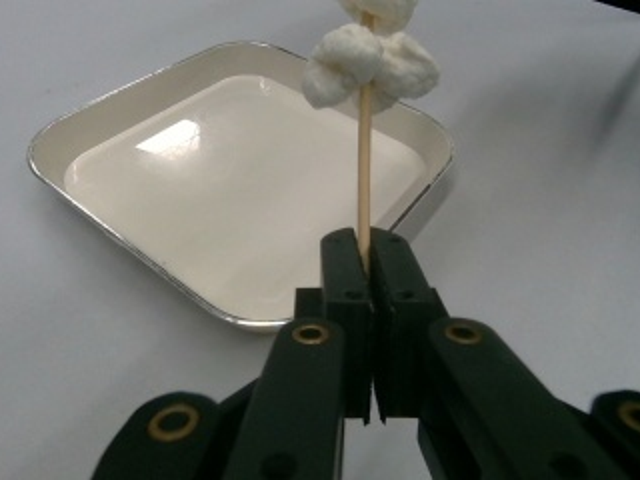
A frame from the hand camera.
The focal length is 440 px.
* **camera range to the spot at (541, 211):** 214 millimetres
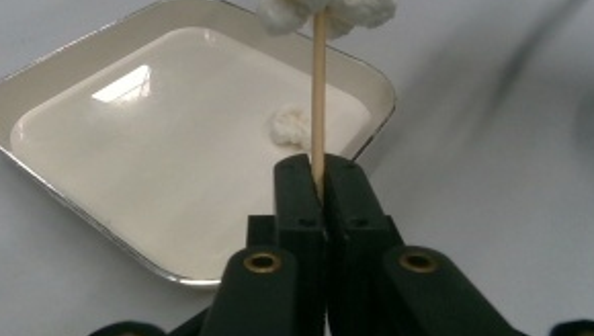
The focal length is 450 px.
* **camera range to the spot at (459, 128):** 236 millimetres
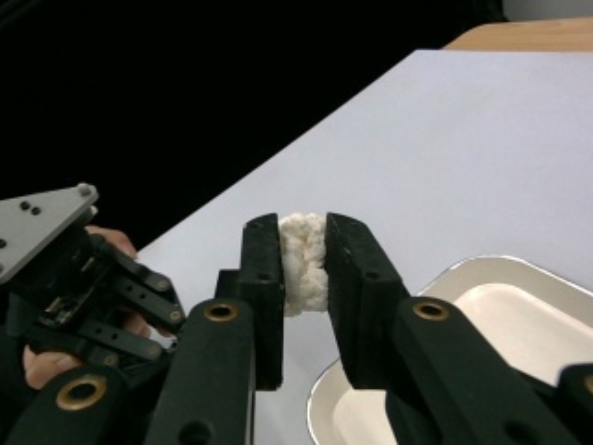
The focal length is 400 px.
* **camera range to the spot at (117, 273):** 219 millimetres
